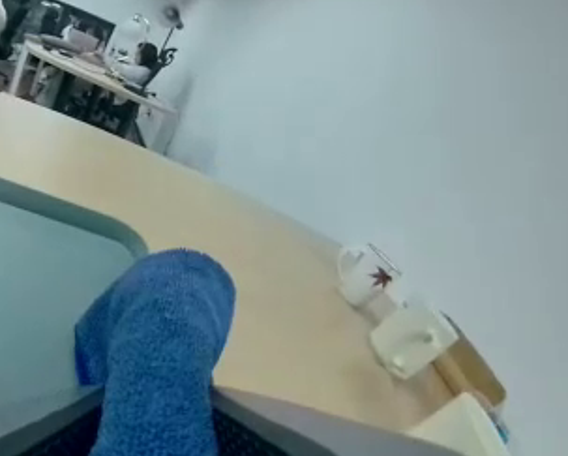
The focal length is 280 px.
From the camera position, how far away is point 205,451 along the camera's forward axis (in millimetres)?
62

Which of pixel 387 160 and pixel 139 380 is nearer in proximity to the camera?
pixel 139 380

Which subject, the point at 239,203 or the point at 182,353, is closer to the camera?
the point at 182,353

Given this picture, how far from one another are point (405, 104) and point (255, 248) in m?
0.87

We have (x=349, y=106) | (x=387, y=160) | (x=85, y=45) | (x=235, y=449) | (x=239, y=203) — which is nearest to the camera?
(x=235, y=449)

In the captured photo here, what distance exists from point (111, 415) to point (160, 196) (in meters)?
0.33

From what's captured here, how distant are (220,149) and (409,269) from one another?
1.34 m

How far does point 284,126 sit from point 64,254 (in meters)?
1.36

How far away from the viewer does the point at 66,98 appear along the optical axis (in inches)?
48.51

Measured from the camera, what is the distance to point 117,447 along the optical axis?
5.1cm

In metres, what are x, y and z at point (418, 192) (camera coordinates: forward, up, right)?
(0.885, 0.104, 0.402)

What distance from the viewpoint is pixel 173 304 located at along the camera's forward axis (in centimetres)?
9.6

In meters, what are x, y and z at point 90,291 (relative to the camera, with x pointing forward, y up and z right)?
(0.148, -0.042, -0.120)

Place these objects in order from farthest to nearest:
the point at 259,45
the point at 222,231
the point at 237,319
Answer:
the point at 259,45 > the point at 222,231 > the point at 237,319

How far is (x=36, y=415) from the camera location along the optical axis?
0.05 metres

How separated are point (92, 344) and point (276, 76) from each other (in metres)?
1.74

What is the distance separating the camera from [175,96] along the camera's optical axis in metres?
2.65

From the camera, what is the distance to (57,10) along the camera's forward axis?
249.2 centimetres

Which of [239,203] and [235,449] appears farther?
[239,203]

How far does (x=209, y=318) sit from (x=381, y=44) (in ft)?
4.47

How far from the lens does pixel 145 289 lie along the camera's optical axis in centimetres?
9.8

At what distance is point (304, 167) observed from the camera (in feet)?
4.06

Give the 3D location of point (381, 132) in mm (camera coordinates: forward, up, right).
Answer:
(1038, 327, 352)
